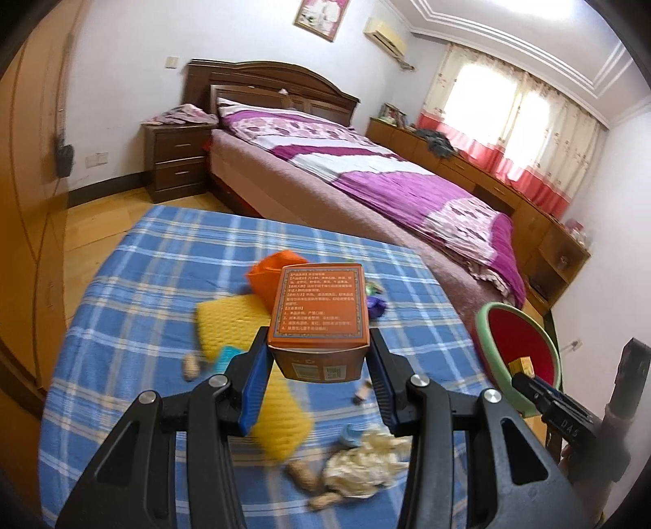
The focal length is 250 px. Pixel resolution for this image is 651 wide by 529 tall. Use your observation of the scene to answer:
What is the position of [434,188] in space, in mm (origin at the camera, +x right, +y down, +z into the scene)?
(738, -530, 1473)

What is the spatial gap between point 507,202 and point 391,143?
1.72 metres

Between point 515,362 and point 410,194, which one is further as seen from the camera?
point 410,194

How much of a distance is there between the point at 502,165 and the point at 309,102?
2.48m

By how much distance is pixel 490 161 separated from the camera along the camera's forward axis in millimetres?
2456

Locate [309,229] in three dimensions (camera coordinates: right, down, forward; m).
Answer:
(-0.026, -0.076, 0.475)

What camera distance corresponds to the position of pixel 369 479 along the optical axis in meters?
0.14

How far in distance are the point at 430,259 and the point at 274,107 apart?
1.87m

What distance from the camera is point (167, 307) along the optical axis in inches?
9.65

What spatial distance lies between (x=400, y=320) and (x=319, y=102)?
8.426 feet

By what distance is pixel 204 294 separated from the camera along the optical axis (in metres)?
0.28

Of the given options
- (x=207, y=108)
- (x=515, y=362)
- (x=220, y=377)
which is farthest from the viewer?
(x=207, y=108)

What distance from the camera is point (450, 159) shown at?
2.61m

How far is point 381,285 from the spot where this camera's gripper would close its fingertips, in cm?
27.9

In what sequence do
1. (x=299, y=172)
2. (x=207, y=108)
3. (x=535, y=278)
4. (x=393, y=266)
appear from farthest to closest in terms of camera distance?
(x=535, y=278) → (x=207, y=108) → (x=299, y=172) → (x=393, y=266)

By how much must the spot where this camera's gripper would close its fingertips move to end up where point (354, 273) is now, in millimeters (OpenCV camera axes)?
(16, -33, -3)

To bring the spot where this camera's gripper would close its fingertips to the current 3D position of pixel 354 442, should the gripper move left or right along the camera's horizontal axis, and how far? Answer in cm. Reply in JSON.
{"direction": "right", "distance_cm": 2.8}

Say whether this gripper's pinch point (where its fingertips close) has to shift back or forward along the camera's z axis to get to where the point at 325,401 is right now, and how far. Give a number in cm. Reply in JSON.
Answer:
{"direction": "forward", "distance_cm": 9.2}

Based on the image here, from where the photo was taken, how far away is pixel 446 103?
2562 mm

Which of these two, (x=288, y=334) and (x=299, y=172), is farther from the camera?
(x=299, y=172)

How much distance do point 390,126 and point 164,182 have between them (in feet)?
9.55

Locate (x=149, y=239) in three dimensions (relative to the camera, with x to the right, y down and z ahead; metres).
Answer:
(-0.264, -0.045, 0.315)

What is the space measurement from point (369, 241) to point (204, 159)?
1.48m

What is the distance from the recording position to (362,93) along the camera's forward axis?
2.63 meters

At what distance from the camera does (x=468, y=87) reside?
2260mm

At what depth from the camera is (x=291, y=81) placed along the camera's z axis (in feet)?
5.96

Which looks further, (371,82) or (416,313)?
(371,82)
